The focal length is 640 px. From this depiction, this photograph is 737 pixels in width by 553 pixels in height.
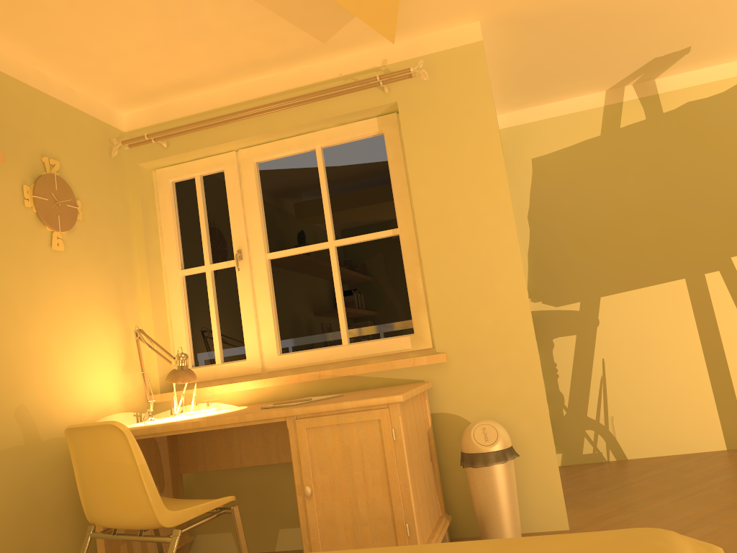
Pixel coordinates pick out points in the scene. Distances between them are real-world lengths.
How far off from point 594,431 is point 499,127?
6.99ft

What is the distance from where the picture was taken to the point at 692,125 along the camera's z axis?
412 centimetres

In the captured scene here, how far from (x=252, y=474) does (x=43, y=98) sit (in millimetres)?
2055

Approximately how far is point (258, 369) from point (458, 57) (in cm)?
188

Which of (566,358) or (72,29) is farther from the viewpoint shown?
(566,358)

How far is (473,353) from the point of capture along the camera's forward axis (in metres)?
2.98

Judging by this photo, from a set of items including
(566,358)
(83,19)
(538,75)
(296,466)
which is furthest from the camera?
(566,358)

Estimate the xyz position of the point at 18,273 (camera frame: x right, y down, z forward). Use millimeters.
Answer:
(-1448, -10, 2639)

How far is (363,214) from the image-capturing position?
131 inches

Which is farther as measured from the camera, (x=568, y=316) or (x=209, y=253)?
(x=568, y=316)

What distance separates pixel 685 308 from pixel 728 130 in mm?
1167

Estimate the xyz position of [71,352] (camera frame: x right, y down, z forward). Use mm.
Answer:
(-1331, 340, 2861)

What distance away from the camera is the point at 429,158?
122 inches

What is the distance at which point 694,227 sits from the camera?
4.07 metres

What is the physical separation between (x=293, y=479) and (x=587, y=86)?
9.97 ft

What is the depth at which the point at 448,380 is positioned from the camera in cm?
299

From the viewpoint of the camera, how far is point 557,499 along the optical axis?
2827 millimetres

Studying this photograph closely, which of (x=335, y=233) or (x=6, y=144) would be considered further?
(x=335, y=233)

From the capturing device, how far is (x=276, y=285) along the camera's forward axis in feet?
11.2

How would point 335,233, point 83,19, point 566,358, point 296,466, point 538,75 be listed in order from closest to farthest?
point 296,466, point 83,19, point 335,233, point 538,75, point 566,358

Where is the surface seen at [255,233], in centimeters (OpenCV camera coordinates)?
(-61, -23, 345)

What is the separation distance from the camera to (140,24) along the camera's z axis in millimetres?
2715

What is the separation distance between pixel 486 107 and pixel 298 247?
47.2 inches
